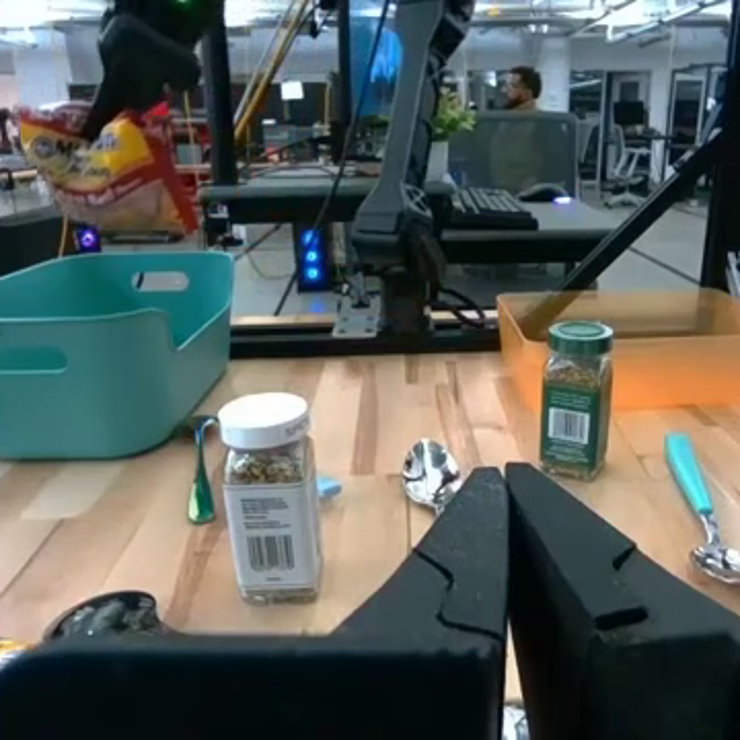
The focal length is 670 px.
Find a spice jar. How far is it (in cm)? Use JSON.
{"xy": [270, 479], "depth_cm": 33.4}
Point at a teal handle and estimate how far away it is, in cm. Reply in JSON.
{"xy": [681, 455], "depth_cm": 48.3}
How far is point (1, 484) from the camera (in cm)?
48.7
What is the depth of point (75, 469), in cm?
50.5
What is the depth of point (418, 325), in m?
0.766
